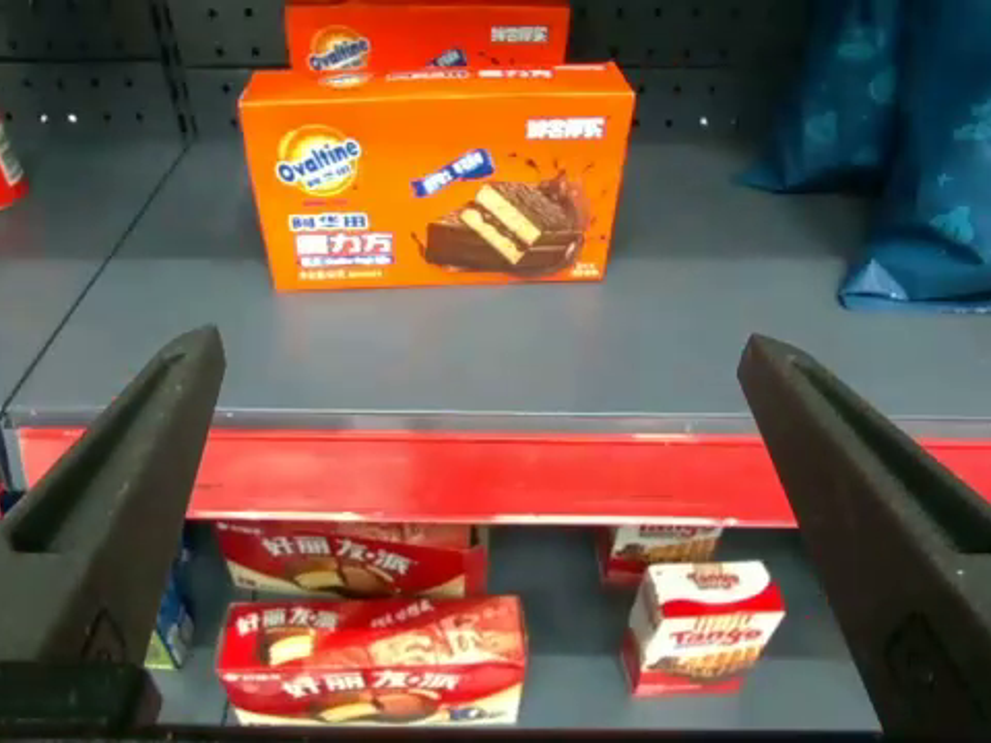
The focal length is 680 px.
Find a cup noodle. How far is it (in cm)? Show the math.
Pixel: (711, 609)
Endpoints: (627, 630), (774, 626)
Size in the image = sqrt((774 - 627)^2 + (630 - 626)^2) = 147 px
Physical size: about 11.5 cm
Distance = focal length * physical size / size in the image = 680 * 11.5 / 147 = 53.2 cm
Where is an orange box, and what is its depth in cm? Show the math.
Pixel: (434, 174)
Endpoints: (252, 181), (619, 173)
Size in the image = sqrt((619 - 252)^2 + (181 - 173)^2) = 367 px
Physical size: about 18.1 cm
Distance = focal length * physical size / size in the image = 680 * 18.1 / 367 = 33.5 cm
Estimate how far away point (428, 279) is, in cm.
36.7
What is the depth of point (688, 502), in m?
0.301
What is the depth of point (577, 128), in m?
0.328
